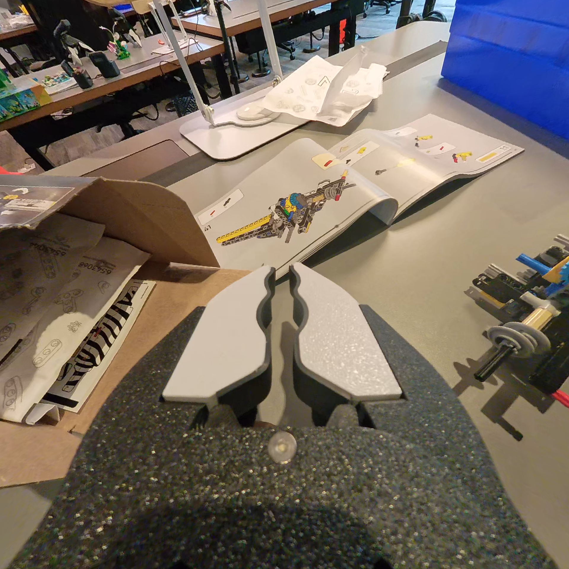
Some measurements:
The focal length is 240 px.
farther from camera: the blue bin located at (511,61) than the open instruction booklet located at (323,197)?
Yes
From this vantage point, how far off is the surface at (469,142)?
Close to 0.278 metres.
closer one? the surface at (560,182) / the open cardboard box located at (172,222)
Looks like the open cardboard box located at (172,222).
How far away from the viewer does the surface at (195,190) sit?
Roughly 0.295 metres from the viewpoint.
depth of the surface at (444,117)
0.321 metres.
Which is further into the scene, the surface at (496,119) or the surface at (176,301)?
the surface at (496,119)
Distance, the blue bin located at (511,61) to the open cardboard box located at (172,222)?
About 0.431 metres apart.
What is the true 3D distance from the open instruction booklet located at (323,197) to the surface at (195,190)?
They're about 0.172 metres apart.
